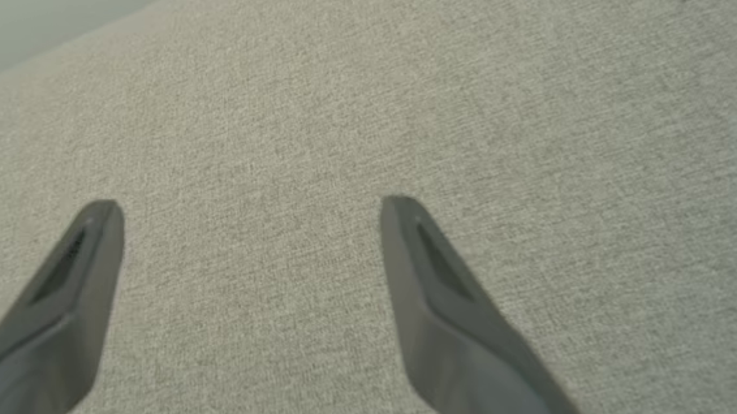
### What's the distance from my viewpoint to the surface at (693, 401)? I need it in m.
0.180 m.

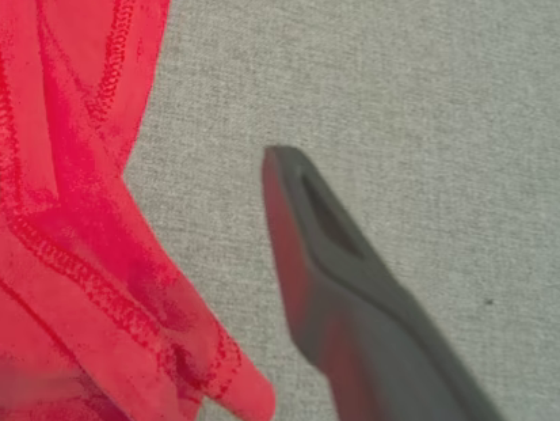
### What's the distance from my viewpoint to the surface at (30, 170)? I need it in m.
0.165 m.

